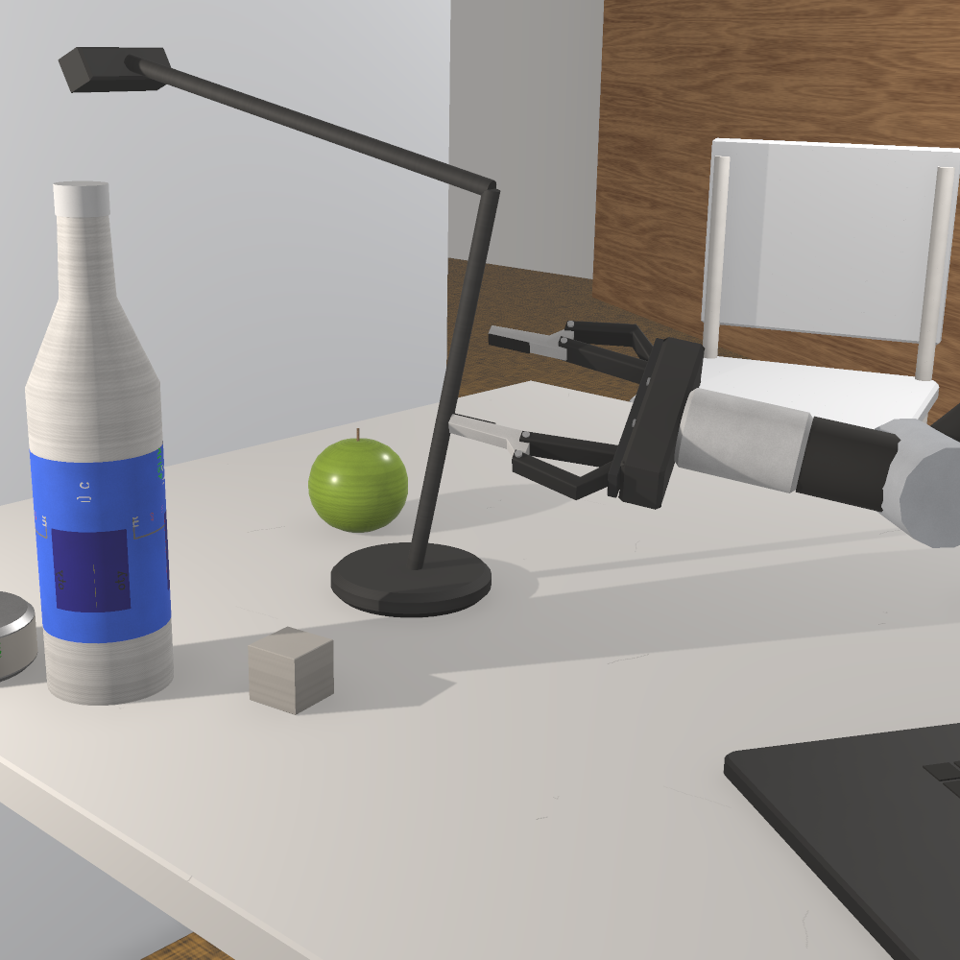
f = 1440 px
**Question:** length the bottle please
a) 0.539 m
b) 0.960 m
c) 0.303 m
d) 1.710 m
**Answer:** c

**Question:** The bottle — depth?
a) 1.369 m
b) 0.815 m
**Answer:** b

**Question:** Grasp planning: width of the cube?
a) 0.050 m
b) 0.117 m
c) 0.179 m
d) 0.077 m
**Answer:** a

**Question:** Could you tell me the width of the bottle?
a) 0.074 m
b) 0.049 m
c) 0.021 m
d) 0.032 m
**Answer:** a

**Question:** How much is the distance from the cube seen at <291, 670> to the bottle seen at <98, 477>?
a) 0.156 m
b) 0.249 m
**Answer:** a

